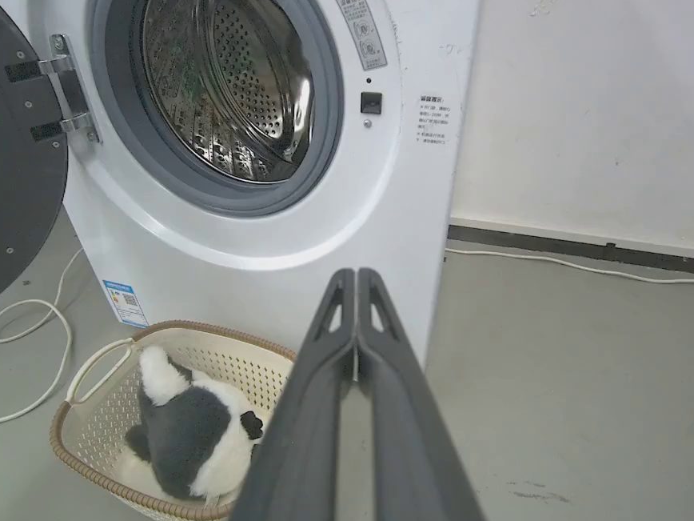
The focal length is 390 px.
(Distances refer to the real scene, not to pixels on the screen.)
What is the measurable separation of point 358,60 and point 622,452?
26.61 inches

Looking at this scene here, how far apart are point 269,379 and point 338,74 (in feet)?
1.436

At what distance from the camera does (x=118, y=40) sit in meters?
0.490

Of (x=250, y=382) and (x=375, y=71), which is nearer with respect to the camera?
(x=375, y=71)

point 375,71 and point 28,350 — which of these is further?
point 28,350

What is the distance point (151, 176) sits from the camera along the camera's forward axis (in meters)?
0.568

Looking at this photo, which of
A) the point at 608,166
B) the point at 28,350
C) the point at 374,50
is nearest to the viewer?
the point at 374,50

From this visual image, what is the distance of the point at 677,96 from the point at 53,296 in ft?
4.641

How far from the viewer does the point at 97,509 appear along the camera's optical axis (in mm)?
535

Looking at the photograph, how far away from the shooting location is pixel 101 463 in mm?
532

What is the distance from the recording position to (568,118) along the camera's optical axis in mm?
828

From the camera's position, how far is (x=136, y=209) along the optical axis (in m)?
0.601

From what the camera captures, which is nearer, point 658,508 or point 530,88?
point 658,508

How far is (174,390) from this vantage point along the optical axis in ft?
1.795

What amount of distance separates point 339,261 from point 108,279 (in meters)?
0.466

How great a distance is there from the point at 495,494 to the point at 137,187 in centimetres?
68.5

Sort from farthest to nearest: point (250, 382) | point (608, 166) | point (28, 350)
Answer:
point (608, 166) > point (28, 350) > point (250, 382)

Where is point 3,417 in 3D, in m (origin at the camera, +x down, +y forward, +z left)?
(0.267, 0.647, 0.584)

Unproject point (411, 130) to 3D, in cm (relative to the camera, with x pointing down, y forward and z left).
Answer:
(-13.2, 40.0, -6.5)

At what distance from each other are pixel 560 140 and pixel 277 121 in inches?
24.46

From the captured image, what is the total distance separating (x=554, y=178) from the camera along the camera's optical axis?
0.907 m

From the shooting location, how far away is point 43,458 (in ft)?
1.942

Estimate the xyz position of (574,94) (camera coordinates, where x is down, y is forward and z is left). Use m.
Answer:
(-0.342, 0.799, -0.469)
